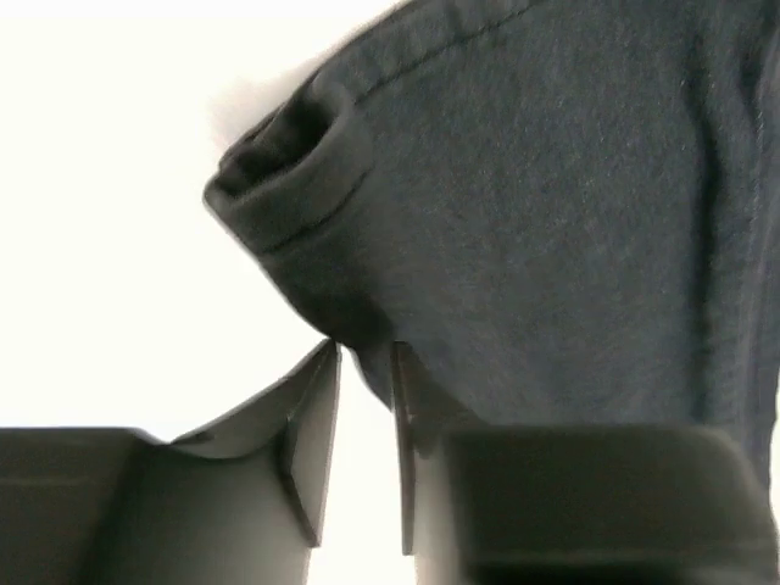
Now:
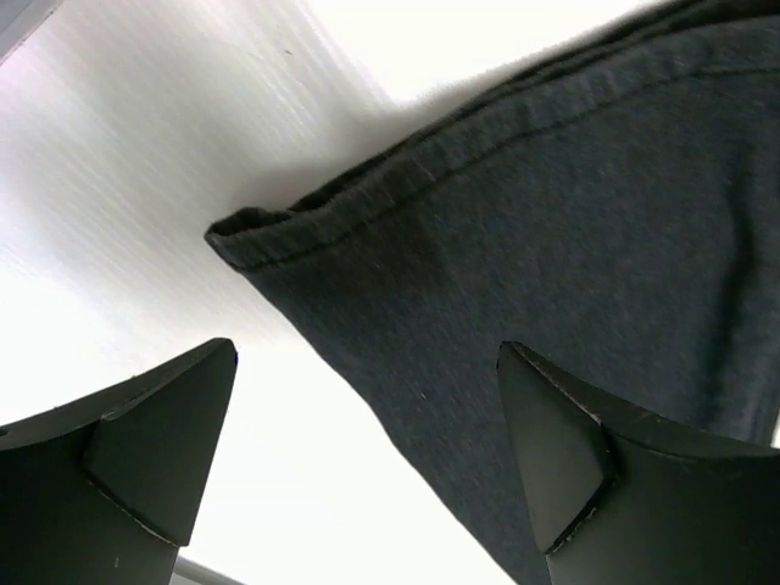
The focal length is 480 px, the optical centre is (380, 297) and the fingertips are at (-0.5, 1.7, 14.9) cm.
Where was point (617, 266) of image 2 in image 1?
[578, 190]
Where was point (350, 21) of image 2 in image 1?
out of view
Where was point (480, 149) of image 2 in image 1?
[412, 57]
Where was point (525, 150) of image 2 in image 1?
[461, 58]
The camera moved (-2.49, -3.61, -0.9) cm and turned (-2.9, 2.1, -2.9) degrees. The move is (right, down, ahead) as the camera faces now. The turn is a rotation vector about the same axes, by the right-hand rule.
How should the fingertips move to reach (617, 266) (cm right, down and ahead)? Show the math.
Same point in image 1: (578, 190)
Lens distortion: small
Without the rotation = (578, 190) rotated by (2.9, -2.1, 2.9) degrees = (566, 176)
Parallax in y = 176 - 266 = -90 px
Pixels from centre = 176 - 297 = -121 px
Depth = (focal length * move down - pixels from centre * move ahead) / parallax = (480 * (-3.61) - (-121) * (-0.9)) / (-90) = (-1732.8 - 108.9) / (-90) = -1841.7 / (-90) = 20.5 cm
Right of the camera = (x - centre x) * depth / focal length = (617 - 380) * 20.5 / 480 = 10.1 cm
Down from the camera = (y - centre y) * depth / focal length = (266 - 297) * 20.5 / 480 = -1.3 cm
Offset = (right, down, depth) - fingertips = (10.1, -1.3, 20.5) - (-0.5, 1.7, 14.9) = (10.6, -3.0, 5.6) cm
If I closed now, would that point be between the fingertips? no
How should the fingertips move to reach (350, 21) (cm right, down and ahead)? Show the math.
Same point in image 1: out of view, so can't triangulate
Depth ~ 14.1 cm
Right of the camera = (x - centre x) * depth / focal length = (350 - 380) * 14.1 / 480 = -0.9 cm
Down from the camera = (y - centre y) * depth / focal length = (21 - 297) * 14.1 / 480 = -8.1 cm
Offset = (right, down, depth) - fingertips = (-0.9, -8.1, 14.1) - (-0.5, 1.7, 14.9) = (-0.4, -9.8, -0.8) cm
If I closed now, would that point be between the fingertips? no
